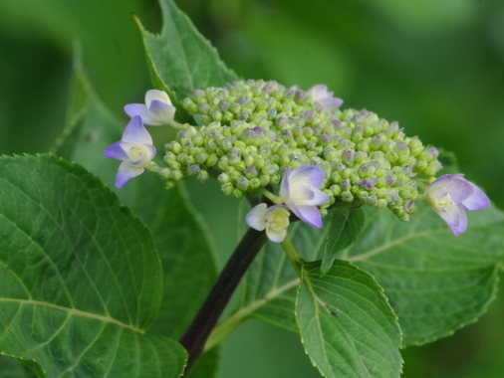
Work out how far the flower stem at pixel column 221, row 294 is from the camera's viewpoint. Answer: approximately 29.3 centimetres
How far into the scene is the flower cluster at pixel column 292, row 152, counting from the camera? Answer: approximately 27.9 centimetres
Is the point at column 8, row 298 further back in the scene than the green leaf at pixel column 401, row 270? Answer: no
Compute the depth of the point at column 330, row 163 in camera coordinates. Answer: approximately 27.9 centimetres
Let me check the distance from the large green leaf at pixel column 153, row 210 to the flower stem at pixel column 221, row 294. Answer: approximately 7.4 centimetres
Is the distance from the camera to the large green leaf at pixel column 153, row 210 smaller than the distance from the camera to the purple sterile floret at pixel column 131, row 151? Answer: no
